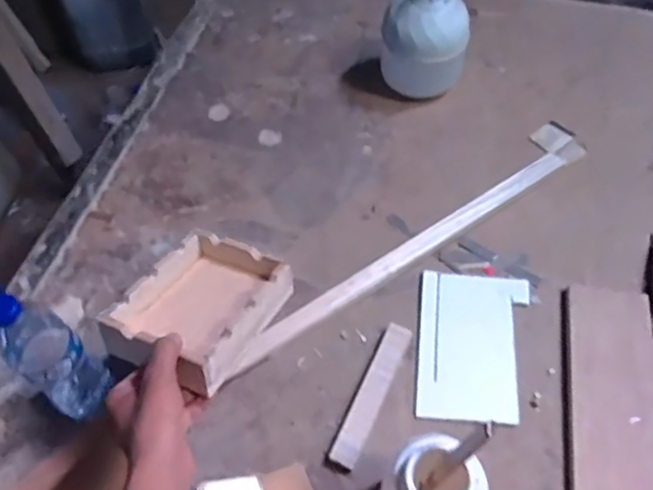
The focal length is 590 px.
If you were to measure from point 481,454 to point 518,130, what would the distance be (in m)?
0.555

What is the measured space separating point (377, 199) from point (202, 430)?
426mm

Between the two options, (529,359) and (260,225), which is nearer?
(529,359)

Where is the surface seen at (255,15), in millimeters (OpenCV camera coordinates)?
(-141, -456, 1183)

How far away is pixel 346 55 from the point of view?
1.113m

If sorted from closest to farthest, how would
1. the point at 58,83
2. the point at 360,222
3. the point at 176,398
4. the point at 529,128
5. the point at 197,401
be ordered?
the point at 176,398 → the point at 197,401 → the point at 360,222 → the point at 529,128 → the point at 58,83

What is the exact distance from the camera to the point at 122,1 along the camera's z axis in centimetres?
225.8

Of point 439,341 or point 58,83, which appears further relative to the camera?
point 58,83

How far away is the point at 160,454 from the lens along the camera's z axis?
458 mm

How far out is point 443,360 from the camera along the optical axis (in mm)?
755

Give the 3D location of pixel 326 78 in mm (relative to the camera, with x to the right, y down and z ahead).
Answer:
(1, -305, 1091)

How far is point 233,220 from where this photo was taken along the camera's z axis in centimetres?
90.7

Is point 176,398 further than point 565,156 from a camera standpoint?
No

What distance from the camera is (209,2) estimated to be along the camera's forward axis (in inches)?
48.64

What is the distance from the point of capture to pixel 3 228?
1.959 metres

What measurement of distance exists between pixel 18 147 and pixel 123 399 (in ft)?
6.741

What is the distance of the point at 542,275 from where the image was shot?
838mm

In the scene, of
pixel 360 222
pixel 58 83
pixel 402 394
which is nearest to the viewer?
pixel 402 394

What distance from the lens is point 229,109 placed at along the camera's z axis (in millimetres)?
1023

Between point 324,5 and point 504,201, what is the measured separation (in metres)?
0.595

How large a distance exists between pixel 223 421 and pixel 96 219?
1.252 ft

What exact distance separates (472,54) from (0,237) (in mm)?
1640

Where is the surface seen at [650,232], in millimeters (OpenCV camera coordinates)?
(469, -19, 856)
